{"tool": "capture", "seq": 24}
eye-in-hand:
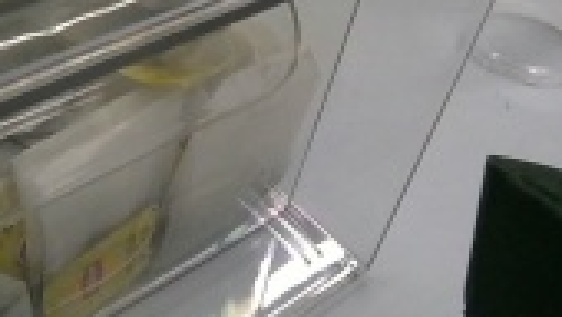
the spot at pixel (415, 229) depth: 22 cm
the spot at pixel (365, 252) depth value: 20 cm
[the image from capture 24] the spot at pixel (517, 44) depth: 28 cm
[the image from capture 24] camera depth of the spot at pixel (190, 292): 19 cm
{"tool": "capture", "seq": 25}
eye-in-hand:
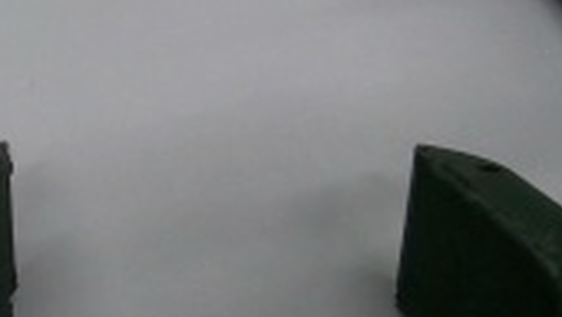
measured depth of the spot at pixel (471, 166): 9 cm
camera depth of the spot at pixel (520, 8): 15 cm
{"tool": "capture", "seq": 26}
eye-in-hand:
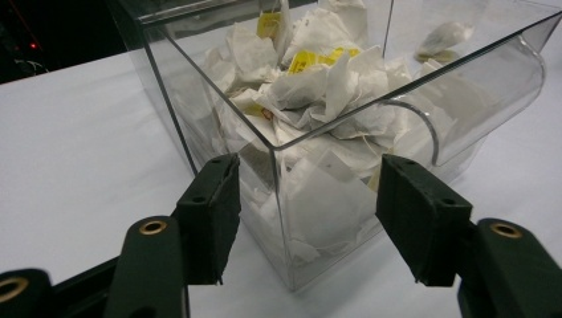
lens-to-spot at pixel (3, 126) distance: 28 cm
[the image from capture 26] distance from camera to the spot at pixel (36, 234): 18 cm
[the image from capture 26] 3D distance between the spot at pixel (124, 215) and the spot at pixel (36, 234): 6 cm
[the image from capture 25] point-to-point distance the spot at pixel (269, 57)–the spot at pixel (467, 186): 6 cm
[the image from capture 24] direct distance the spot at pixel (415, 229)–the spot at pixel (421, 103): 7 cm
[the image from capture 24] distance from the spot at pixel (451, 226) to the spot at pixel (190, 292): 8 cm
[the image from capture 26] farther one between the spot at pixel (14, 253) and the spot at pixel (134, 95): the spot at pixel (134, 95)
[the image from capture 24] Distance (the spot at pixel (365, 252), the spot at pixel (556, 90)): 12 cm
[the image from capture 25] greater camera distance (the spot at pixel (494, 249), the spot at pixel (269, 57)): the spot at pixel (269, 57)
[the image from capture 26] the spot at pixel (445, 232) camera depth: 7 cm
